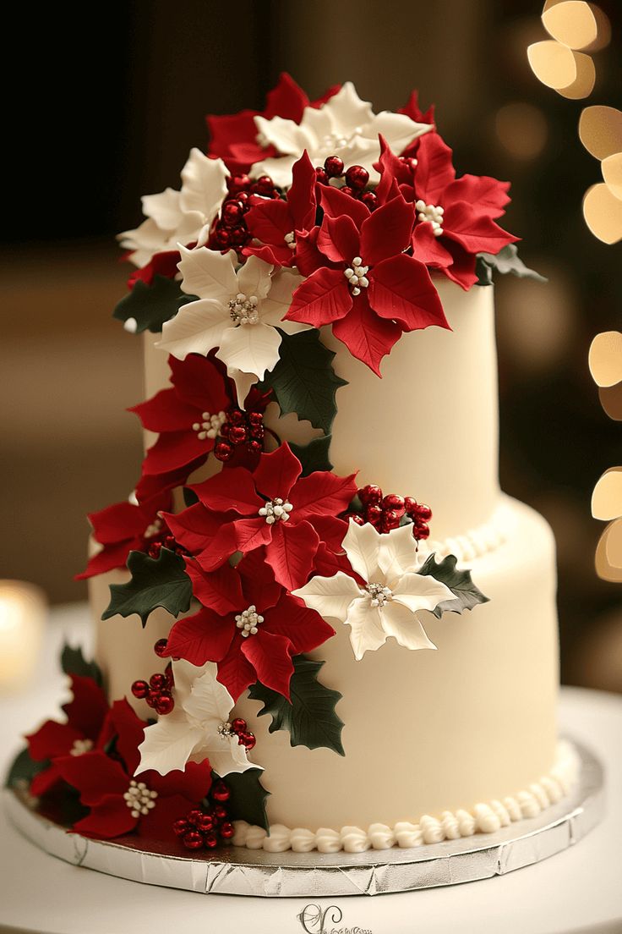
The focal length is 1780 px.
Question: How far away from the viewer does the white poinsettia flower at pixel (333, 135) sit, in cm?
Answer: 81.0 cm, roughly.

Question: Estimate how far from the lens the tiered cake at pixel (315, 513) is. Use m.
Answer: The depth is 0.747 m.

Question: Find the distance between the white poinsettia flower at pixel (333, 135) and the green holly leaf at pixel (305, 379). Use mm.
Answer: My estimate is 130 mm.

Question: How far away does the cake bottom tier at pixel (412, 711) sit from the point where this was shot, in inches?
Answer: The camera is 30.3 in from the cake bottom tier at pixel (412, 711).

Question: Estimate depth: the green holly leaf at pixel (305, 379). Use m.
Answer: Somewhere near 0.749 m.

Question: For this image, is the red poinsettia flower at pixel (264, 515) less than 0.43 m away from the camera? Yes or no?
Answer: no

